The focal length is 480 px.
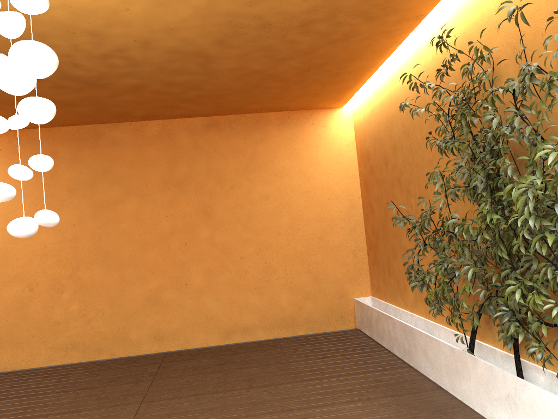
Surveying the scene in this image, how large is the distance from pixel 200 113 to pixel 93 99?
143 cm

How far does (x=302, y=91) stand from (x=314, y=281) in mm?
2482

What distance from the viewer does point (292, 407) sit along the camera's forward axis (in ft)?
12.5

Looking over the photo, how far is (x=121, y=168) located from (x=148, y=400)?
3097mm

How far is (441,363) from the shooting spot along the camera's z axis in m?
3.90

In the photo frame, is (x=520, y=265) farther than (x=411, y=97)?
No

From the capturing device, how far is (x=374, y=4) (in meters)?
3.58

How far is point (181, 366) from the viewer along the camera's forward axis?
17.6ft

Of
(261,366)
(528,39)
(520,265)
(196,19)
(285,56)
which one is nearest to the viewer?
(520,265)

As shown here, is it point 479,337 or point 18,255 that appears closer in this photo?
point 479,337

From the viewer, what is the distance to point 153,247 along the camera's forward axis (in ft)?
20.5

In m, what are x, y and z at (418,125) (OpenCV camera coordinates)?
(1.31, -0.78, 4.53)

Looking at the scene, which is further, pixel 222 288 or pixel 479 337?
pixel 222 288

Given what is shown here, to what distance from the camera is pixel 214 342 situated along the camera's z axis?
20.6ft

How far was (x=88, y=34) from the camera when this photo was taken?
3616mm

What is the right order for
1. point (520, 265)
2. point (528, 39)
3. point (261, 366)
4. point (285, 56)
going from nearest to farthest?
point (520, 265), point (528, 39), point (285, 56), point (261, 366)

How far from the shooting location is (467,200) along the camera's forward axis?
3752 millimetres

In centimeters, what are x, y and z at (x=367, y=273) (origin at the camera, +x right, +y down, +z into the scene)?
(120, 87, 655)

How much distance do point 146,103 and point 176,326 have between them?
9.23 feet

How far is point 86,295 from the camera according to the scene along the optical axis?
6.13 m

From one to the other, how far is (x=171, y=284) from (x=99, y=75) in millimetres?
2843

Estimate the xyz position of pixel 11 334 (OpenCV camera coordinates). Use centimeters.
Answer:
(-333, 156, 601)

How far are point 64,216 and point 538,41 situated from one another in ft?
18.1
